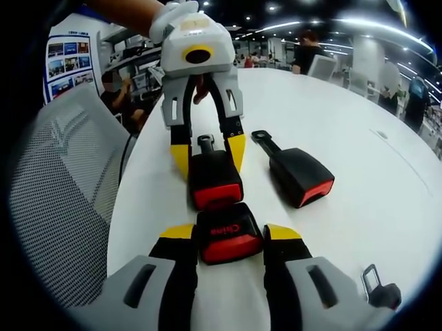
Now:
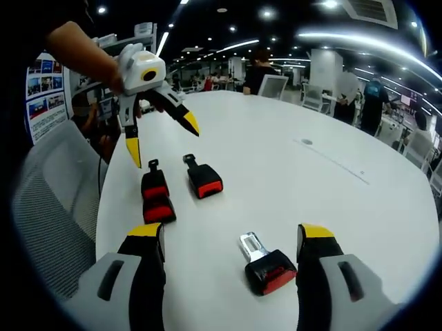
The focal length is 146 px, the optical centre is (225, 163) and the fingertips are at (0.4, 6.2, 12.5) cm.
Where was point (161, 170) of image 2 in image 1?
[221, 153]
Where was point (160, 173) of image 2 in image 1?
[219, 156]
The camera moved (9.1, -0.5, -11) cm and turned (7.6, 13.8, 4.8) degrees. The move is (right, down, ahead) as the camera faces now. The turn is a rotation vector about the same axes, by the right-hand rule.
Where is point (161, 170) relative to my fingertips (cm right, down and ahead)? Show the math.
Match in image 1: (221, 153)
Lens distortion: too large to triangulate
Estimated depth ≈ 28.3 cm
Right of the camera ≈ -13.3 cm
Down from the camera ≈ 1.5 cm
Offset = (right, down, depth) - fingertips = (-13.3, 1.5, 28.3) - (0.4, 6.2, 12.5) = (-13.7, -4.7, 15.8) cm
Would the fingertips close on that exact spot? no
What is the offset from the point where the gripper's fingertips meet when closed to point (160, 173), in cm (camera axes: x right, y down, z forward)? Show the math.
Match in image 1: (219, 156)
Lens distortion: too large to triangulate
Estimated depth ≈ 27.1 cm
Right of the camera ≈ -12.9 cm
Down from the camera ≈ 2.0 cm
Offset = (right, down, depth) - fingertips = (-12.9, 2.0, 27.1) - (0.4, 6.2, 12.5) = (-13.3, -4.2, 14.6) cm
Would the fingertips close on that exact spot? no
